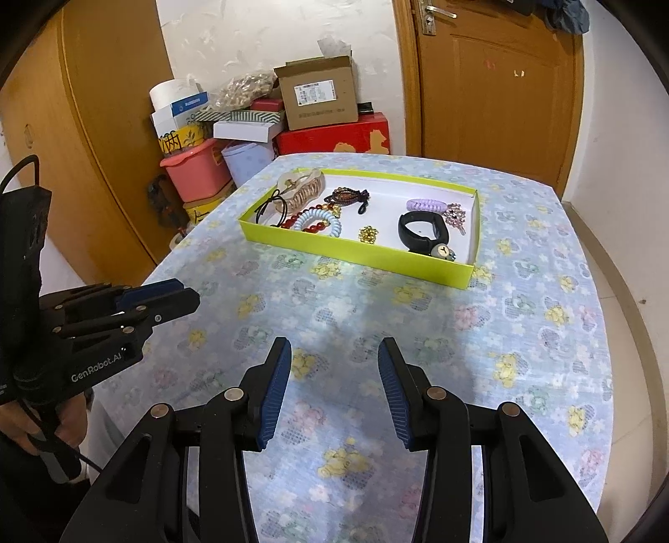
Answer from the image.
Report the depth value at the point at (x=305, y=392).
About 184 mm
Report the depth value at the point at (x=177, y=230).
About 878 mm
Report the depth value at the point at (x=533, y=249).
About 242 mm
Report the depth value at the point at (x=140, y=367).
About 212 mm
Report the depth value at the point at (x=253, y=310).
About 246 mm
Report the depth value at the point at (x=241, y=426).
About 67 mm
